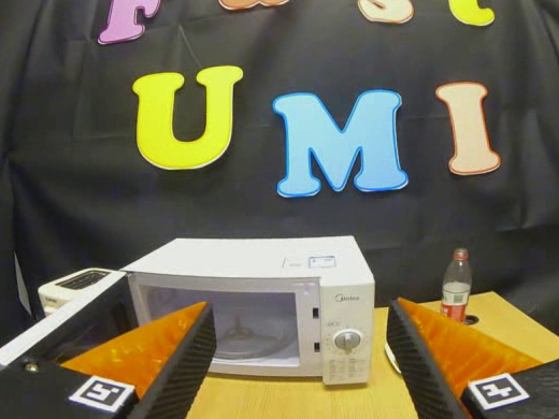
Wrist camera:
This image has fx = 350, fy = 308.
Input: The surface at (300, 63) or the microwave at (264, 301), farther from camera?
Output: The surface at (300, 63)
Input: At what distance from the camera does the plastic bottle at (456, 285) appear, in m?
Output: ~0.661 meters
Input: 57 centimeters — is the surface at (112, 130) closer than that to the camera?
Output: No
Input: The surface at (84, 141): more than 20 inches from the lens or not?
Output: Yes
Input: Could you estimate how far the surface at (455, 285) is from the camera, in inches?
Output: ~26.1 inches
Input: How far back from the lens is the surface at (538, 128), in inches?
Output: ~31.8 inches
